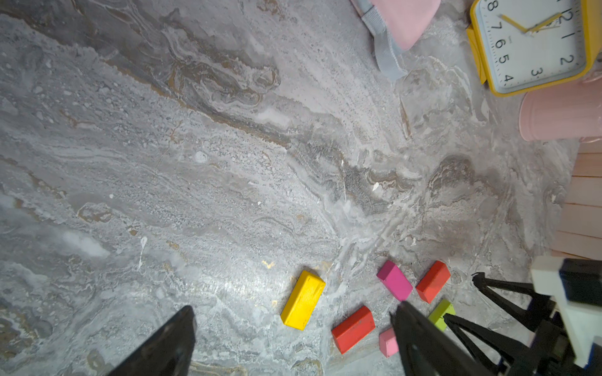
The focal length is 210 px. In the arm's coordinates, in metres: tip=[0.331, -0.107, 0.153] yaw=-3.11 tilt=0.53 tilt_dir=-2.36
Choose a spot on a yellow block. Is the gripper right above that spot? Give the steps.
Yellow block: at (295, 315)
Spot straight below the gripper: (243, 228)
Offset right in the image ≈ 0.054 m
Offset up in the image ≈ -0.099 m
Image right, in the arm's axes = (cos(yaw), sin(yaw)) = (cos(-3.11), sin(-3.11)) = (-1.000, -0.032)
Image up, in the arm's axes = (-sin(yaw), cos(yaw)) = (0.032, -1.000)
Move = offset right × image right + offset up × image up = 0.054 × (-1.000, -0.032) + (-0.099) × (0.032, -1.000) = (-0.057, 0.097) m
Target = tip + move = (0.331, -0.107) + (-0.057, 0.097) = (0.274, -0.010) m
Distance to move = √((-0.057)² + 0.097²) = 0.113 m
Lined up (within 0.02 m)? 0.113 ≥ 0.02, so no
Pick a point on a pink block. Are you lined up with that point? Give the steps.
Pink block: at (393, 279)
Spot straight below the gripper: (243, 228)
Offset right in the image ≈ 0.202 m
Offset up in the image ≈ -0.088 m
Image right, in the arm's axes = (cos(yaw), sin(yaw)) = (cos(-3.11), sin(-3.11)) = (-1.000, -0.032)
Image up, in the arm's axes = (-sin(yaw), cos(yaw)) = (0.032, -1.000)
Move = offset right × image right + offset up × image up = 0.202 × (-1.000, -0.032) + (-0.088) × (0.032, -1.000) = (-0.205, 0.082) m
Target = tip + move = (0.331, -0.107) + (-0.205, 0.082) = (0.126, -0.025) m
Distance to move = √((-0.205)² + 0.082²) = 0.221 m
Lined up (within 0.02 m)? 0.221 ≥ 0.02, so no
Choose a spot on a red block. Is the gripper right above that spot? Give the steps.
Red block: at (356, 326)
Spot straight below the gripper: (243, 228)
Offset right in the image ≈ 0.143 m
Offset up in the image ≈ -0.140 m
Image right, in the arm's axes = (cos(yaw), sin(yaw)) = (cos(-3.11), sin(-3.11)) = (-1.000, -0.032)
Image up, in the arm's axes = (-sin(yaw), cos(yaw)) = (0.032, -1.000)
Move = offset right × image right + offset up × image up = 0.143 × (-1.000, -0.032) + (-0.140) × (0.032, -1.000) = (-0.147, 0.135) m
Target = tip + move = (0.331, -0.107) + (-0.147, 0.135) = (0.184, 0.028) m
Distance to move = √((-0.147)² + 0.135²) = 0.200 m
Lined up (within 0.02 m)? 0.200 ≥ 0.02, so no
